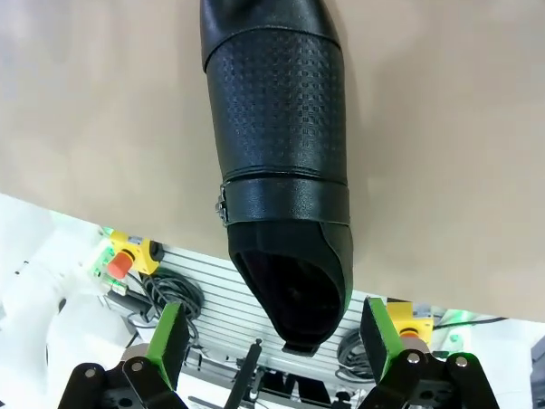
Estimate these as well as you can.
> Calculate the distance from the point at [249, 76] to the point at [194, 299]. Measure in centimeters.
56.0 cm
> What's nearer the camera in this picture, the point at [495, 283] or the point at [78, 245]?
the point at [495, 283]
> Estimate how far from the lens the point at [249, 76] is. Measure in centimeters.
16.3 cm
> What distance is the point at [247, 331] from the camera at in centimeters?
67.6 cm
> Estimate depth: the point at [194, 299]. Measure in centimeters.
63.6 cm
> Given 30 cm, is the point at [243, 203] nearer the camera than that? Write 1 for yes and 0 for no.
1
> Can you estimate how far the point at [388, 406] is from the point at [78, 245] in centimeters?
62.9 cm
